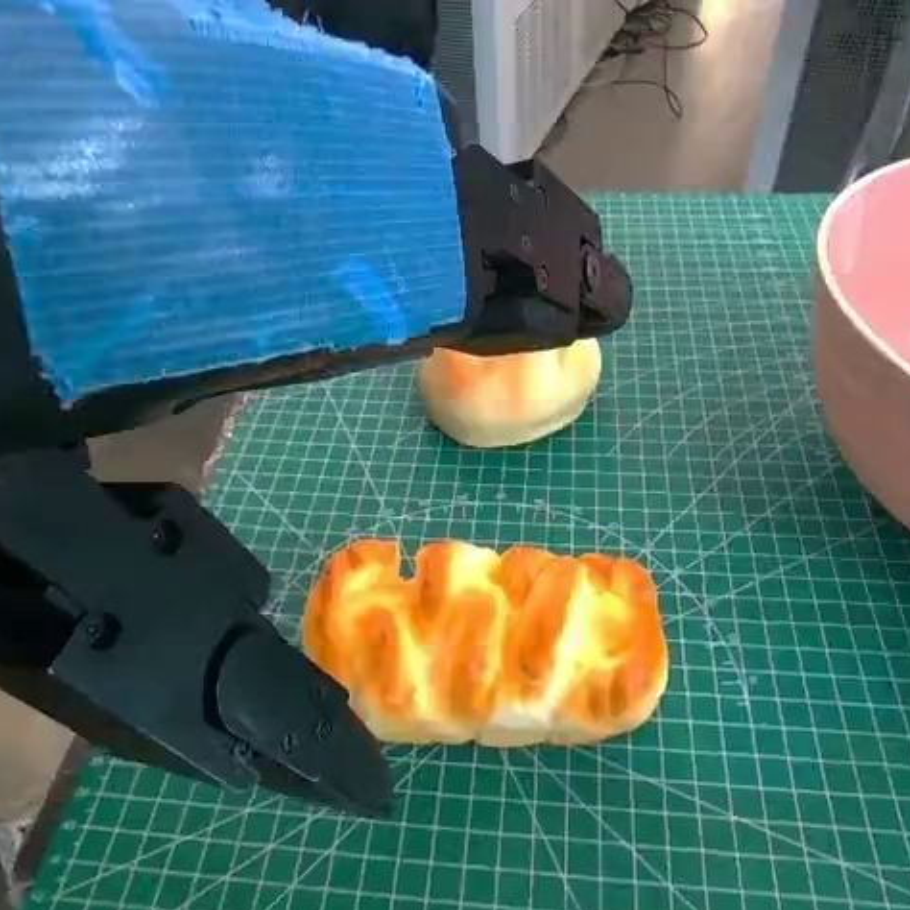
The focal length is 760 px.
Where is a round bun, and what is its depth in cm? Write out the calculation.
Position in the image: (511, 388)
Endpoints: (424, 401), (596, 389)
Size in pixels = sqrt((596 - 424)^2 + (401 - 389)^2) = 172 px
Actual size: about 7.5 cm
Depth = focal length * actual size / size in pixels = 760 * 7.5 / 172 = 33.1 cm
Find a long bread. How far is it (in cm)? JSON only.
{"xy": [482, 640], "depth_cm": 22.0}
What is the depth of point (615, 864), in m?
0.217
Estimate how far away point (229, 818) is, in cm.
23.1
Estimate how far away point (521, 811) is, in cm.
22.8
